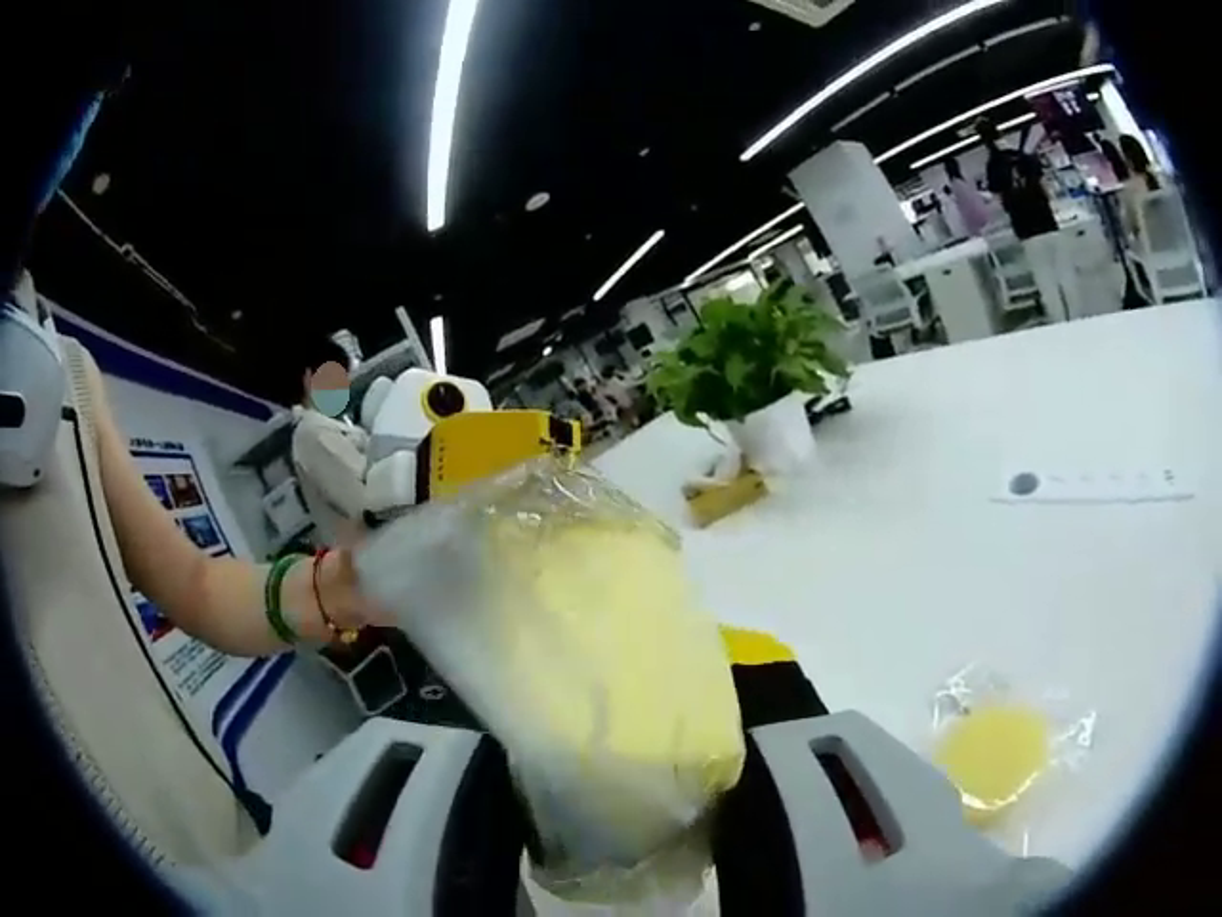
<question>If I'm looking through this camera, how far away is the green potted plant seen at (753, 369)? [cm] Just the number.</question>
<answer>59.3</answer>
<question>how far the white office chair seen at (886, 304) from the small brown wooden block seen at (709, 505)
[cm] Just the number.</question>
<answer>306.4</answer>
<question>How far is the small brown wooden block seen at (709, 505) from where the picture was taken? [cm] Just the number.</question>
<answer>65.3</answer>
